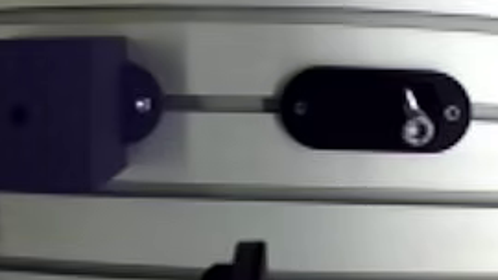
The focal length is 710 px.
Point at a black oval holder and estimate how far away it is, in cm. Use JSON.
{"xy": [351, 109], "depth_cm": 38.0}
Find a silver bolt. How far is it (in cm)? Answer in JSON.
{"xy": [415, 120], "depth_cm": 37.8}
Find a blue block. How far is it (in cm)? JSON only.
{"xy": [37, 111], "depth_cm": 31.9}
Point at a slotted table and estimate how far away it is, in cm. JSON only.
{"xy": [462, 238], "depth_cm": 40.6}
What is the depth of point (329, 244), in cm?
40.5
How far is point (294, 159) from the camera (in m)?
0.40
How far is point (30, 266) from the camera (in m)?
0.41
